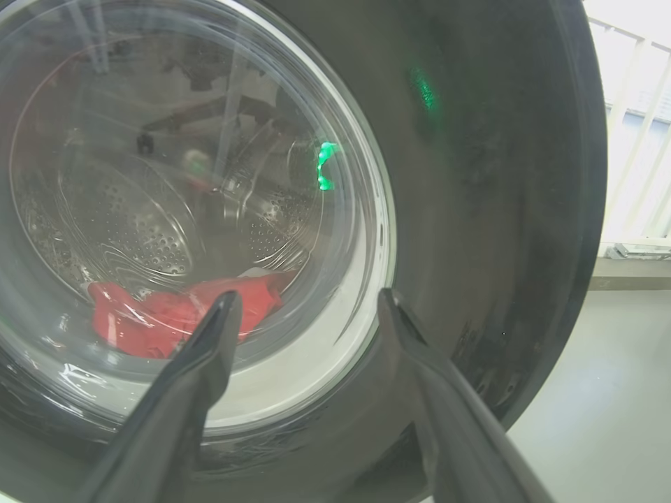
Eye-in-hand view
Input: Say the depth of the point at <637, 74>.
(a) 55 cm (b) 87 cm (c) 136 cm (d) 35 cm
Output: (c)
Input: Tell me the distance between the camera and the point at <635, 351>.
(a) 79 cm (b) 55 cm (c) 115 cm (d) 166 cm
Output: (c)
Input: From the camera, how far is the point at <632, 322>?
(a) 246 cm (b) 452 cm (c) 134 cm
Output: (c)
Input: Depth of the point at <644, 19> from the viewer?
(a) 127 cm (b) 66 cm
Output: (a)
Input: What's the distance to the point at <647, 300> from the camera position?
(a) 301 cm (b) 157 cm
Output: (b)
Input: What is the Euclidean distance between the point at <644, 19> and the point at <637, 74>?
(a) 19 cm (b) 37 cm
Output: (a)
